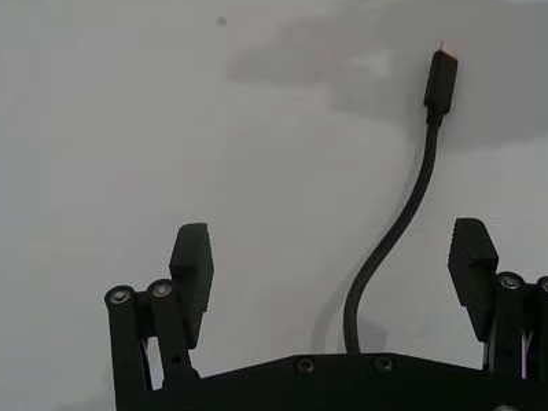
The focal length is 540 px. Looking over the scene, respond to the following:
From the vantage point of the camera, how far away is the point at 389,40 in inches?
11.16

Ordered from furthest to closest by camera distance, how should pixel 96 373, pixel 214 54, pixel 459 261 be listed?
1. pixel 214 54
2. pixel 96 373
3. pixel 459 261

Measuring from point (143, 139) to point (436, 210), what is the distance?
0.15 metres

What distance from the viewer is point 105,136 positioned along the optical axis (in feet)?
0.96

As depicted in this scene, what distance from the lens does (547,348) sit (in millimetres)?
126

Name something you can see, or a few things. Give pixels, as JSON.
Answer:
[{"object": "cable", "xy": [419, 183]}]

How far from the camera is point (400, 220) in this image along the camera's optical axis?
234mm

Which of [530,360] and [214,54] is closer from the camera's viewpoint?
[530,360]

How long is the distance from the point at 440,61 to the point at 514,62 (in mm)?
39

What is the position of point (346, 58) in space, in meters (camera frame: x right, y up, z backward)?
(0.038, 0.077, -0.283)

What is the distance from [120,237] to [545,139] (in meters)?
0.21

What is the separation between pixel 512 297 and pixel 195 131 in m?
0.19

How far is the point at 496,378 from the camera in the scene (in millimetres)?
110

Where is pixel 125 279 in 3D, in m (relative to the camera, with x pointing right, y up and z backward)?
(-0.069, -0.034, -0.256)

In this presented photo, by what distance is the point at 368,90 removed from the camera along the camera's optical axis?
272 mm

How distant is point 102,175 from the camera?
11.12 inches

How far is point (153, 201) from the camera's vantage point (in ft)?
0.88

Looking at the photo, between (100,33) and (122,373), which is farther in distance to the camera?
(100,33)
